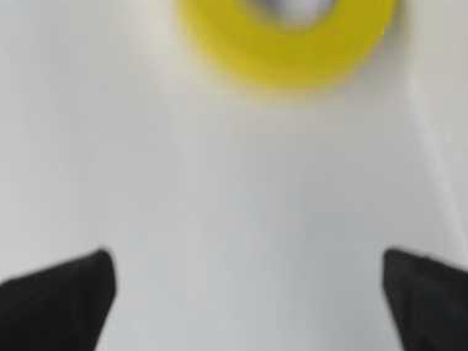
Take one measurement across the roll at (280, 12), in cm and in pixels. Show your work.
Physical size: about 7.1 cm
Endpoints: (180, 12), (395, 12)
Apparent size = 395 - 180 = 215 px
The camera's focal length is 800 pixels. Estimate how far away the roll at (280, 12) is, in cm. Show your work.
Depth = focal length * physical size / apparent size = 800 * 7.1 / 215 = 26.4 cm
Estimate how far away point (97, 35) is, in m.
0.271
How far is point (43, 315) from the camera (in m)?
0.116
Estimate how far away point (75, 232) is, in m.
0.256
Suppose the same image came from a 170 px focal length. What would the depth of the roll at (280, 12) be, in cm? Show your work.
Depth = focal length * physical size / apparent size = 170 * 7.1 / 215 = 5.6 cm
